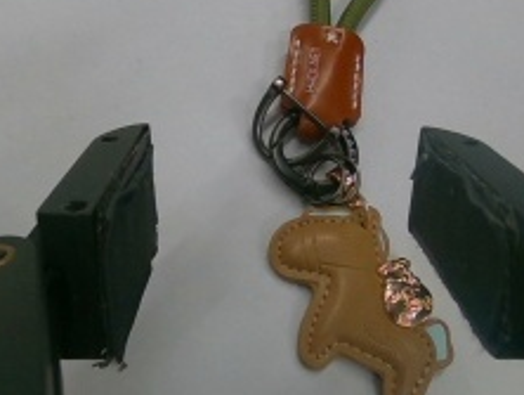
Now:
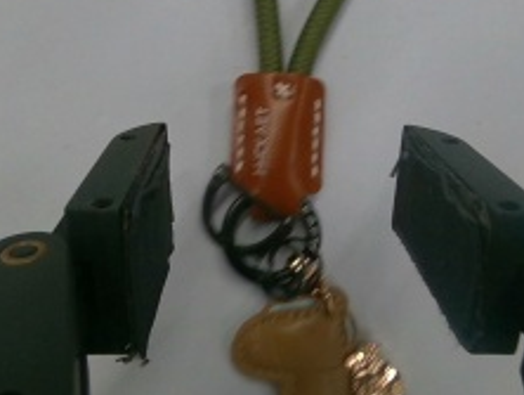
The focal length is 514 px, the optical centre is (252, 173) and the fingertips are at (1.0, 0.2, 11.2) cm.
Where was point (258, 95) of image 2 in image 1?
[311, 39]
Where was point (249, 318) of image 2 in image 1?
[286, 221]
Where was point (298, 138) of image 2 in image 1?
[343, 75]
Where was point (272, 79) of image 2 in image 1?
[323, 29]
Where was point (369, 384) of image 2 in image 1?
[402, 292]
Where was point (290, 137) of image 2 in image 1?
[337, 72]
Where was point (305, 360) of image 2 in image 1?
[340, 263]
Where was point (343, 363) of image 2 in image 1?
[377, 270]
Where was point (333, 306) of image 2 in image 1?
[368, 218]
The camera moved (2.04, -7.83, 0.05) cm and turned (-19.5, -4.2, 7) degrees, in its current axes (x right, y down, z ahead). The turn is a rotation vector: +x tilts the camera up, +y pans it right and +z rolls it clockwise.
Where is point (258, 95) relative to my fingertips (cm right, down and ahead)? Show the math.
In image 1: (311, 39)
Lens distortion: small
Without the rotation = (311, 39) rotated by (19.5, 4.2, -7) degrees = (331, -188)
Disparity in y = -188 - 95 = -283 px
Pixels from centre = -188 - 173 = -361 px
Depth = (focal length * move down - pixels from centre * move ahead) / disparity = (514 * (-7.83) - (-361) * 0.05) / (-283) = (-4024.62 - (-18.05)) / (-283) = -4006.57 / (-283) = 14.2 cm
Right of the camera = (x - centre x) * depth / focal length = (258 - 252) * 14.2 / 514 = 0.2 cm
Down from the camera = (y - centre y) * depth / focal length = (95 - 173) * 14.2 / 514 = -2.2 cm
From the fingertips = (right, down, depth) - fingertips = (0.2, -2.2, 14.2) - (1.0, 0.2, 11.2) = (-0.8, -2.4, 3.0) cm
Between the fingers? no
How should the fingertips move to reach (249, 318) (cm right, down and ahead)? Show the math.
In image 1: (286, 221)
Lens distortion: small
Without the rotation = (286, 221) rotated by (19.5, 4.2, -7) degrees = (321, 36)
Disparity in y = 36 - 318 = -282 px
Pixels from centre = 36 - 173 = -137 px
Depth = (focal length * move down - pixels from centre * move ahead) / disparity = (514 * (-7.83) - (-137) * 0.05) / (-282) = (-4024.62 - (-6.85)) / (-282) = -4017.77 / (-282) = 14.2 cm
Right of the camera = (x - centre x) * depth / focal length = (249 - 252) * 14.2 / 514 = -0.1 cm
Down from the camera = (y - centre y) * depth / focal length = (318 - 173) * 14.2 / 514 = 4.0 cm
From the fingertips = (right, down, depth) - fingertips = (-0.1, 4.0, 14.2) - (1.0, 0.2, 11.2) = (-1.1, 3.8, 3.0) cm
Between the fingers? no
